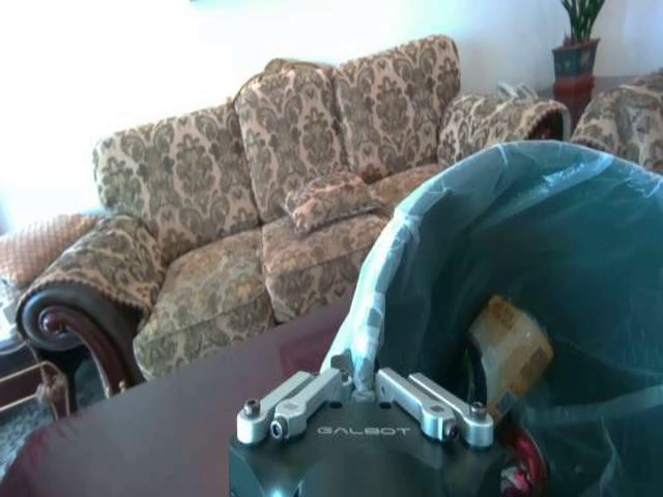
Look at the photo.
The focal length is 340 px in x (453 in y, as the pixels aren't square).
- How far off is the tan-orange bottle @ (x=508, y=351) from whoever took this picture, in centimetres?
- 27.2 centimetres or so.
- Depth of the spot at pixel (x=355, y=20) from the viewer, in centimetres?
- Around 205.9 centimetres.
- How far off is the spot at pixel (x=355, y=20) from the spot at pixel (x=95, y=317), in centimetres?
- I'd say 181.1 centimetres.
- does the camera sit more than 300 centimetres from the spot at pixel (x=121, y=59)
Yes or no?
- no
